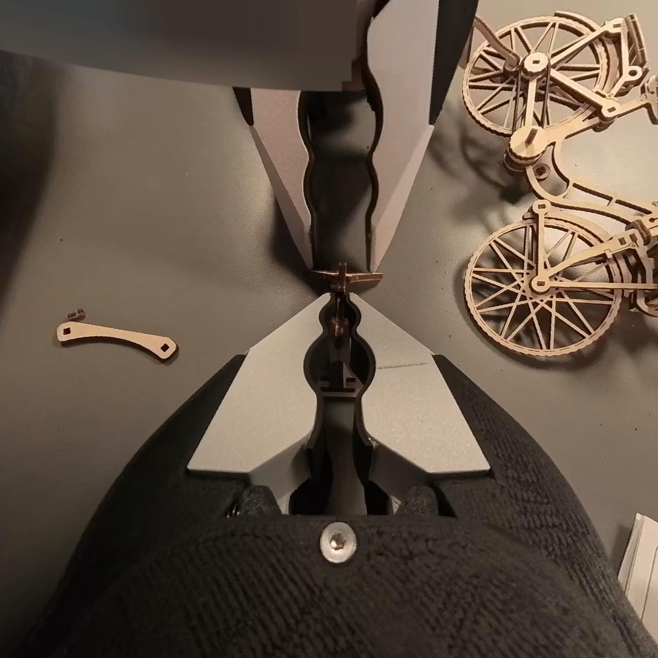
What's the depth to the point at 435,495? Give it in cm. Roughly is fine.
6
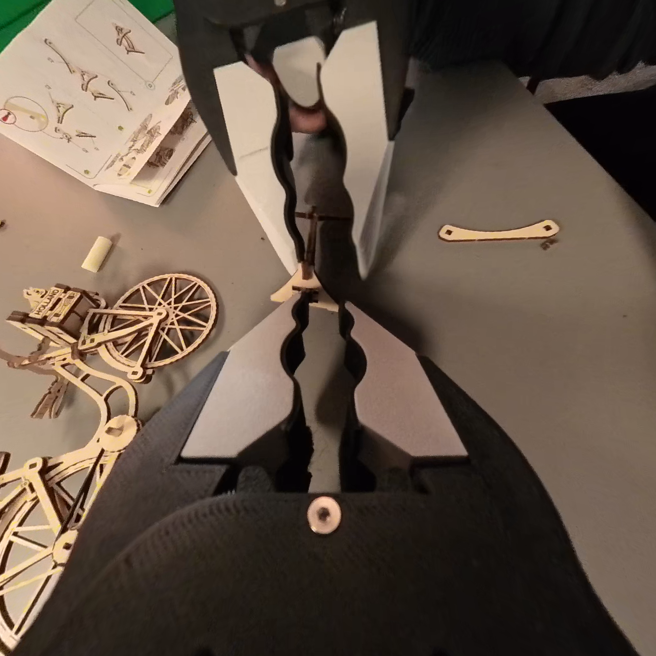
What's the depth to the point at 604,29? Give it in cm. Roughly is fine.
17
